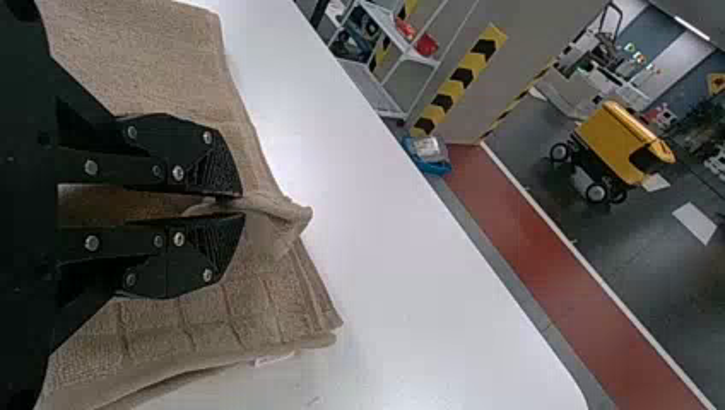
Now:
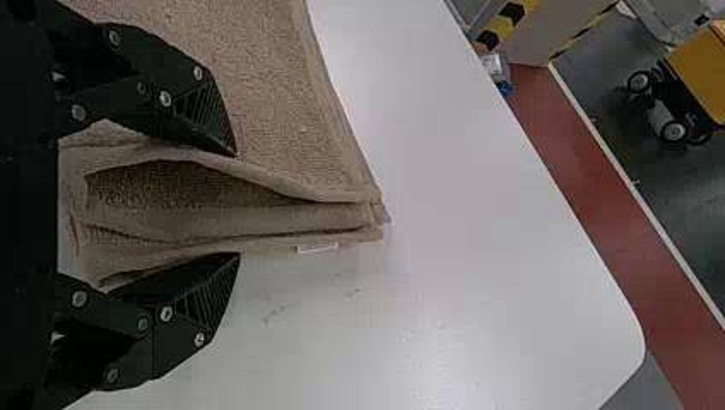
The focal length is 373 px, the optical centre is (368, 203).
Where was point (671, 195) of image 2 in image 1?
[605, 250]
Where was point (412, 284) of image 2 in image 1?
[368, 383]
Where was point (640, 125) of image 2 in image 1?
[567, 189]
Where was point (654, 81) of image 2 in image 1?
[570, 151]
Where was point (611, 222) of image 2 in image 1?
[559, 282]
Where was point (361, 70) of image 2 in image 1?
[308, 183]
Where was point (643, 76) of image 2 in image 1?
[561, 147]
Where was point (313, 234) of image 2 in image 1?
[271, 348]
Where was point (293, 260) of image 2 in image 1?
[252, 375]
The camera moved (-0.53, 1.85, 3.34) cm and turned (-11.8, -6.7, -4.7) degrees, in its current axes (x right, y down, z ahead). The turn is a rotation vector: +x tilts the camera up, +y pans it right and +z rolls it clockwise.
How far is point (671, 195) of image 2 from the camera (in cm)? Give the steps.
Match in image 1: (605, 250)
Lens distortion: small
Without the rotation = (605, 250) rotated by (11.8, 6.7, 4.7) degrees = (666, 196)
Disparity in x = 666 - 671 = -5 px, too small to triangulate
Estimated depth ≈ 265.8 cm
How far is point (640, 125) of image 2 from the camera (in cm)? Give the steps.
Match in image 1: (567, 189)
Lens distortion: small
Without the rotation = (567, 189) rotated by (11.8, 6.7, 4.7) degrees = (637, 127)
Disparity in x = 637 - 640 = -3 px, too small to triangulate
Estimated depth ≈ 306.4 cm
